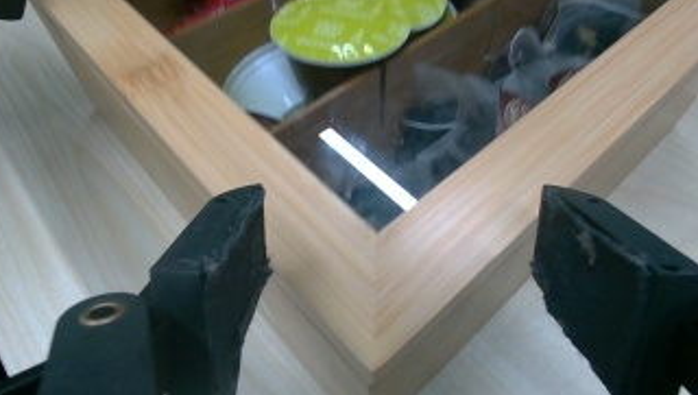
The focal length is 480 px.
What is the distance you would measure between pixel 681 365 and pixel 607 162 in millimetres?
95

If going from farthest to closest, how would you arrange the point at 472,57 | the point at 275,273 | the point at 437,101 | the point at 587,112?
1. the point at 472,57
2. the point at 437,101
3. the point at 587,112
4. the point at 275,273

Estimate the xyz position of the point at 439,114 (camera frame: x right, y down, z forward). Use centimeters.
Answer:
(3.7, -3.4, 19.0)

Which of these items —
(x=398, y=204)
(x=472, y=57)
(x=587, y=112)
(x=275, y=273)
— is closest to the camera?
(x=275, y=273)

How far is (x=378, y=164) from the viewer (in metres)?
0.208

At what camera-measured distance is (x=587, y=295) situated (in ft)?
0.258

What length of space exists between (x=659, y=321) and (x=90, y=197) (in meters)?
0.240

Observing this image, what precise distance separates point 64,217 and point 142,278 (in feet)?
0.186

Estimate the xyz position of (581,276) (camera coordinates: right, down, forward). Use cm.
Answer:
(4.0, 1.3, 8.0)

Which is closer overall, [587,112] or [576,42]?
[587,112]

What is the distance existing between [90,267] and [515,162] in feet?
0.606

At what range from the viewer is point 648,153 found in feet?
0.791

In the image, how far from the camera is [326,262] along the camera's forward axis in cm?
11.2

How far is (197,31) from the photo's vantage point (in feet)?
0.629

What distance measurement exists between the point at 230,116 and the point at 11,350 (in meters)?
0.139

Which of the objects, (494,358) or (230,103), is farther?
(494,358)

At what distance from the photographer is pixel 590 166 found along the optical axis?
129 millimetres

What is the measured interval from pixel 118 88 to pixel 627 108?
0.158 m

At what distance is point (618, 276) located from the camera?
0.230 ft

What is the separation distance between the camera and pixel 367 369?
0.321 feet

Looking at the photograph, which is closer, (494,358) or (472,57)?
(494,358)

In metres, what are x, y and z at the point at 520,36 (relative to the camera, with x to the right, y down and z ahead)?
(0.077, -0.072, 0.208)

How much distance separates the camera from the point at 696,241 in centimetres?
21.0
